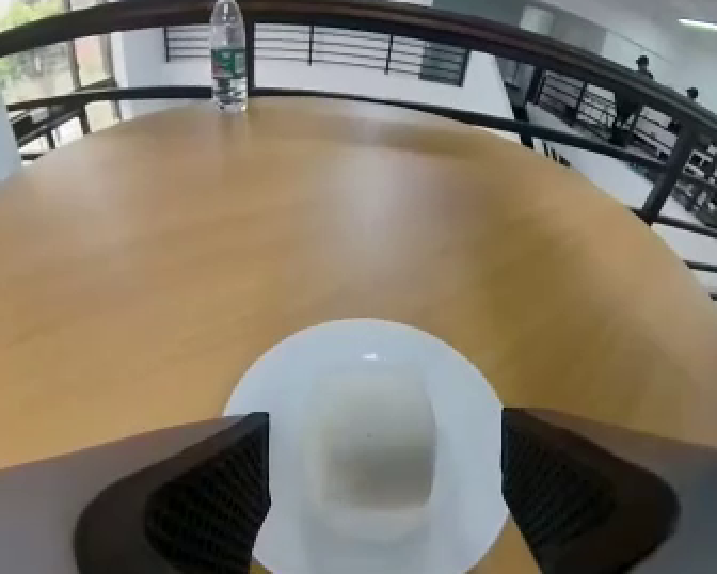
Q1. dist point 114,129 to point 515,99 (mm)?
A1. Approximately 6576 mm

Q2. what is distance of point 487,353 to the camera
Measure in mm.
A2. Approximately 214 mm

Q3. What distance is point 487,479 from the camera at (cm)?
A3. Approximately 14.9 cm

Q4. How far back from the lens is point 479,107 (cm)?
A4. Approximately 466.6 cm

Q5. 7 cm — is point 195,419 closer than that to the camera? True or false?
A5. False

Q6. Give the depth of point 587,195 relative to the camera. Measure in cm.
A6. Approximately 43.1 cm

